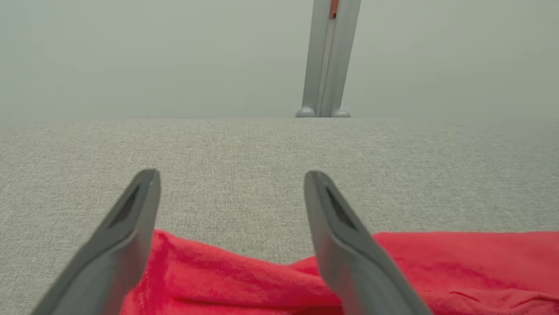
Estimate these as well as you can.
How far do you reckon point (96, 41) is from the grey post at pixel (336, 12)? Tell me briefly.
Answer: approx 443 mm
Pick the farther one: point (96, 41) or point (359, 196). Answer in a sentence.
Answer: My answer is point (96, 41).
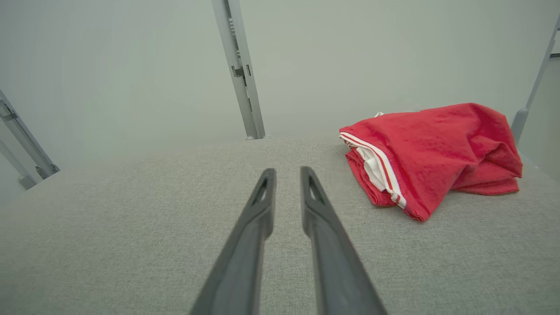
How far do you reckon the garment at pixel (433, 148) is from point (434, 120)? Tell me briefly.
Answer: approx 49 mm
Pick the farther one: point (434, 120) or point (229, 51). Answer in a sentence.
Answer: My answer is point (229, 51).
